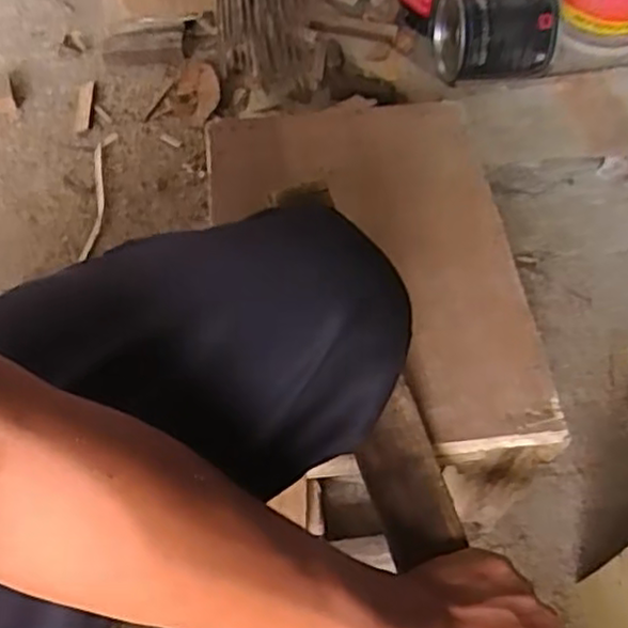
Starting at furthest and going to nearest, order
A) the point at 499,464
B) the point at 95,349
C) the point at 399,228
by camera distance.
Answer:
1. the point at 399,228
2. the point at 499,464
3. the point at 95,349

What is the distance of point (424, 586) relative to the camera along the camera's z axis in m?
0.395

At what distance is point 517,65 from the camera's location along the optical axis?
3.196ft

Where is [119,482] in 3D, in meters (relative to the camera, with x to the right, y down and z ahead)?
(-0.070, 0.061, 0.260)

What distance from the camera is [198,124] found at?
101.2 cm

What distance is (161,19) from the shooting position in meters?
1.059

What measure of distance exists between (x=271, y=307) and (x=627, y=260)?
25.27 inches

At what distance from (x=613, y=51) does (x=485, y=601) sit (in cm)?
91.2

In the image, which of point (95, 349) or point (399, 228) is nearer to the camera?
point (95, 349)

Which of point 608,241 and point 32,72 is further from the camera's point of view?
point 32,72

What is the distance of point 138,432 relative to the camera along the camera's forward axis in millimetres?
282

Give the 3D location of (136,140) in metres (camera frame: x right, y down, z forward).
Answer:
(-0.233, -0.225, 0.976)

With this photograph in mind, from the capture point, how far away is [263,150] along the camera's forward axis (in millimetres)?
640

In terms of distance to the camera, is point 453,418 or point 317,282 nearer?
point 317,282

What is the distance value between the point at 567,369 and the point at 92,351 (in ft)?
1.848

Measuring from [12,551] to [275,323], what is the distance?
14.6cm

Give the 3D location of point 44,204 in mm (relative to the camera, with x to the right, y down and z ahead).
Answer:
(-333, -133, 911)

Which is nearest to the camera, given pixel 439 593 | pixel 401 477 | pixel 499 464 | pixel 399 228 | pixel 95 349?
pixel 95 349

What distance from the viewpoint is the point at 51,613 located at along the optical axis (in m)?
0.348

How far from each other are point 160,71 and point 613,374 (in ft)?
2.331

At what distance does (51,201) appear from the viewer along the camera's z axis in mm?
912

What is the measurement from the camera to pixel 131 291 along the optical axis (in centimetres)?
35.5

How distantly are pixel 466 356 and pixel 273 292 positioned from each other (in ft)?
0.708
